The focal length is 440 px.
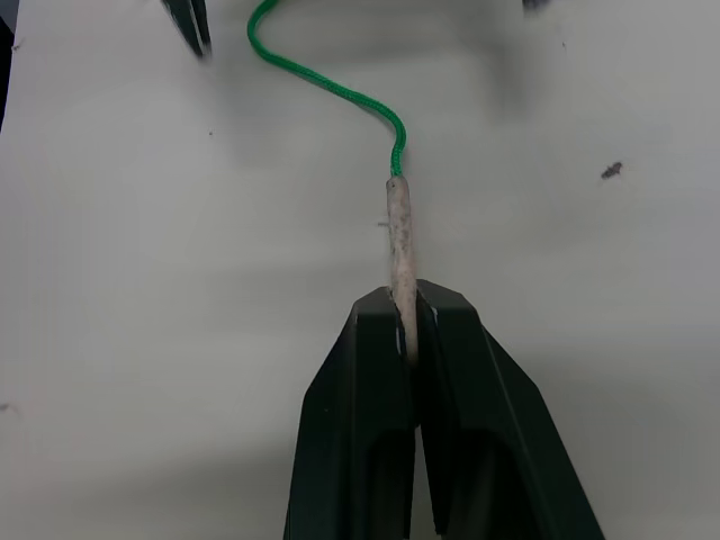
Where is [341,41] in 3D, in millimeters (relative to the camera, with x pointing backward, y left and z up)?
(-131, 6, 68)

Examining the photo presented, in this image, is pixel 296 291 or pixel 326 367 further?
pixel 296 291

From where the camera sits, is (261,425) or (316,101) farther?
(316,101)

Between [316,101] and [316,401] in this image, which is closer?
[316,401]

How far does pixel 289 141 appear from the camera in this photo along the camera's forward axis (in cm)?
11.7

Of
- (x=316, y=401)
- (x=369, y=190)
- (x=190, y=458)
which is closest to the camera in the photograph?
(x=316, y=401)

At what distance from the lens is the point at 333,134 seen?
0.118 metres

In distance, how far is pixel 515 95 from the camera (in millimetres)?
122

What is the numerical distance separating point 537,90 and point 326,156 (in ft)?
0.205

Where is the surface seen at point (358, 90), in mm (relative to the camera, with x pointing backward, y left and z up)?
(-123, 1, 50)

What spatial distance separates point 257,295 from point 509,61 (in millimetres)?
98

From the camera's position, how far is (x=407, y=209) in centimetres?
10.4

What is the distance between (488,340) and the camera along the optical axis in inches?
2.79

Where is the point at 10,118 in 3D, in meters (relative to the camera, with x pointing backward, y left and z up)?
(-0.123, 0.099, 0.042)

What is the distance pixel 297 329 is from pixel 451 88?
79mm

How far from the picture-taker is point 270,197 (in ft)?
0.364

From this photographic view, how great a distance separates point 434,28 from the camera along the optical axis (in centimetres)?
13.2

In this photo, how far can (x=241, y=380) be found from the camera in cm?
9.4

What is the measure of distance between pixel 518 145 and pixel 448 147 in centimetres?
1.9

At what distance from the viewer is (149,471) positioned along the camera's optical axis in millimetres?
87

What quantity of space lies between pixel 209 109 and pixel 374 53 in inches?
1.97

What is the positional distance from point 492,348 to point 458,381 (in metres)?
0.011

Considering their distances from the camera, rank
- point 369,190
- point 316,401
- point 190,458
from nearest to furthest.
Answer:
point 316,401
point 190,458
point 369,190
